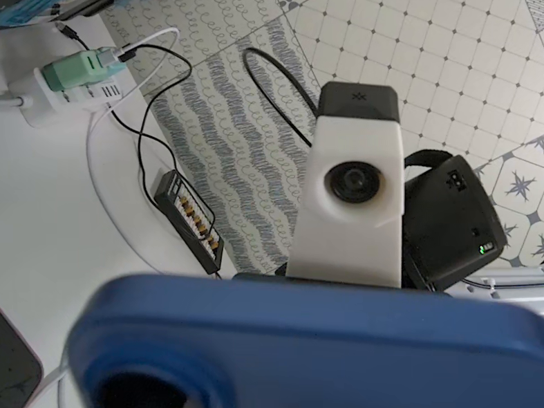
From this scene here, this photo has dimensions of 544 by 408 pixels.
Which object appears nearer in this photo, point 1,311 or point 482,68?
point 1,311

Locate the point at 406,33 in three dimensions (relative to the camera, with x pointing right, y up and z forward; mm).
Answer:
(209, 249, 679)

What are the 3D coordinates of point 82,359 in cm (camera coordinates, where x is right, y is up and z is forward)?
(-2.4, -1.8, 6.6)

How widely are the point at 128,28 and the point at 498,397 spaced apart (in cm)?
78.4

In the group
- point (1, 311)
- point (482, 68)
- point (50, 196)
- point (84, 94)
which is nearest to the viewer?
point (1, 311)

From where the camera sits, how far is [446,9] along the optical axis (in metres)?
0.660

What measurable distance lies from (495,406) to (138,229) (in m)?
0.539

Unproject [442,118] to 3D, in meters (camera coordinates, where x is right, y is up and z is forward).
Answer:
(0.274, 0.129, 0.710)

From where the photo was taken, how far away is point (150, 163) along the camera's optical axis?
653 millimetres

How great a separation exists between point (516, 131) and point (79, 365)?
0.767 meters

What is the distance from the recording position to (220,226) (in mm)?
819

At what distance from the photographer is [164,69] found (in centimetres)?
74.9

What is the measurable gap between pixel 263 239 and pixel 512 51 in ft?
1.623

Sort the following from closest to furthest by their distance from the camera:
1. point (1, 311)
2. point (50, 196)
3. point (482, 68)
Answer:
point (1, 311) → point (50, 196) → point (482, 68)

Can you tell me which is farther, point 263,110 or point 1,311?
point 263,110

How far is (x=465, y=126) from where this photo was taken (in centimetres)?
70.8

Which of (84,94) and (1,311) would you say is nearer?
(1,311)

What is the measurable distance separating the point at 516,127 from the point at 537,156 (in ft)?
0.191

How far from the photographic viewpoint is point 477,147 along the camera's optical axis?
0.716 meters

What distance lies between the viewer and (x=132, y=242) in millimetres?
544

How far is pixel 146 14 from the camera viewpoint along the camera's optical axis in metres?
0.732

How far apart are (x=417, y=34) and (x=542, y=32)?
189 millimetres

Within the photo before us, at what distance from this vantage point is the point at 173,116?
77.4 centimetres
